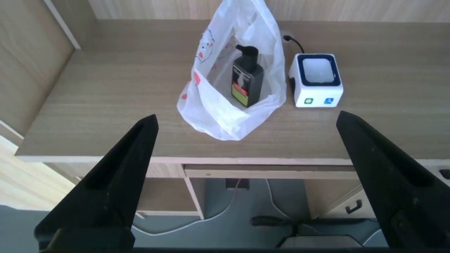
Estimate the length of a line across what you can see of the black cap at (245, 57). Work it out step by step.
Physical span ≈ 4.0 cm
Endpoints: (244, 70), (247, 47)
Apparent span = √((247 - 244)² + (70 - 47)²) = 23 px
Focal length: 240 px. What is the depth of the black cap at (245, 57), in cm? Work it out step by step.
Distance = focal length × physical span / apparent span = 240 × 4.0 / 23 = 41.7 cm
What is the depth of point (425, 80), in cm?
56.1
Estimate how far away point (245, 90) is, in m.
0.470
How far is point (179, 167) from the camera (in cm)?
52.3
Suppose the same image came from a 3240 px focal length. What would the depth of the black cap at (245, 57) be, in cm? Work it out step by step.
Distance = focal length × physical span / apparent span = 3240 × 4.0 / 23 = 563.5 cm
